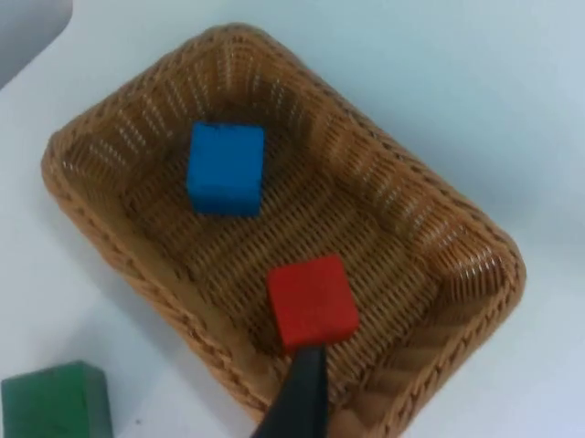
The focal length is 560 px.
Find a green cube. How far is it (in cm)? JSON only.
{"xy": [59, 401], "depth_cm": 33.3}
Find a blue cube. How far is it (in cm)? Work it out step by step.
Position in the image: (224, 175)
Edge pixels: (222, 213), (228, 124)
Apparent size = √((228 − 222)² + (213 − 124)²) = 89 px
True size ≈ 6.5 cm
Depth = focal length × true size / apparent size = 560 × 6.5 / 89 = 40.9 cm
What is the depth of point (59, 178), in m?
0.369
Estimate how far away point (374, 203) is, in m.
0.420
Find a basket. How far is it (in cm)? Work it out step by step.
Position in the image: (437, 274)
Edge pixels: (119, 89), (443, 383)
Apparent size = √((443 − 119)² + (383 − 89)²) = 438 px
True size ≈ 29.1 cm
Depth = focal length × true size / apparent size = 560 × 29.1 / 438 = 37.2 cm
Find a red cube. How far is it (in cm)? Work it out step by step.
Position in the image: (313, 306)
Edge pixels: (274, 312), (351, 293)
Apparent size = √((351 − 274)² + (312 − 293)²) = 79 px
True size ≈ 4.9 cm
Depth = focal length × true size / apparent size = 560 × 4.9 / 79 = 34.7 cm
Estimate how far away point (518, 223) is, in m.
0.438
